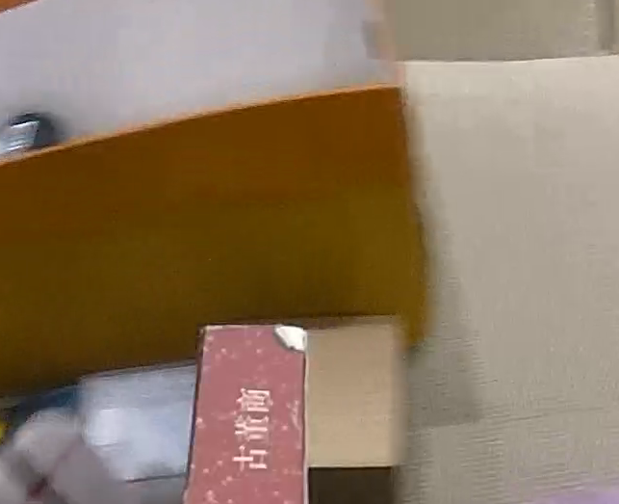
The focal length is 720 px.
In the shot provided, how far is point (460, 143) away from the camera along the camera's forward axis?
345 mm

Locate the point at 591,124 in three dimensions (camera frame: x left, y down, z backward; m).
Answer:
(-0.143, -0.068, -0.347)

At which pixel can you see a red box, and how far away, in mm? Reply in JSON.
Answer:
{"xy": [248, 448], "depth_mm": 114}

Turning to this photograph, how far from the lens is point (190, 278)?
0.241m

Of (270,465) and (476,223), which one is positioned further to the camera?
(476,223)

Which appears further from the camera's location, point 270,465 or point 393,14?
point 393,14

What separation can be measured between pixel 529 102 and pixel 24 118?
0.268m

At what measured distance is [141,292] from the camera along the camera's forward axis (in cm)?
24.7

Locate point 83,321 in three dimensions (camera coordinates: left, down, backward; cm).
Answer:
(8.3, 2.4, -25.6)

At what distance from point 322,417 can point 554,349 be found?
9.4 cm

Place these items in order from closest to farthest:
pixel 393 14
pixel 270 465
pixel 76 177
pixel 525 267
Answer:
pixel 270 465 < pixel 76 177 < pixel 525 267 < pixel 393 14

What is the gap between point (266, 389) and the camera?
4.85 inches

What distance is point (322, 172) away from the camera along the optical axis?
8.48 inches

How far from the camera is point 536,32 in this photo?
447 millimetres

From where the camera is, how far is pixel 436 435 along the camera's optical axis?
0.740 ft

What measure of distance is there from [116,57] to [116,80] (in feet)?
0.043

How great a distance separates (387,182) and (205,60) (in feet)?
0.548

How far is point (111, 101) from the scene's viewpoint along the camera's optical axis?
1.189 ft
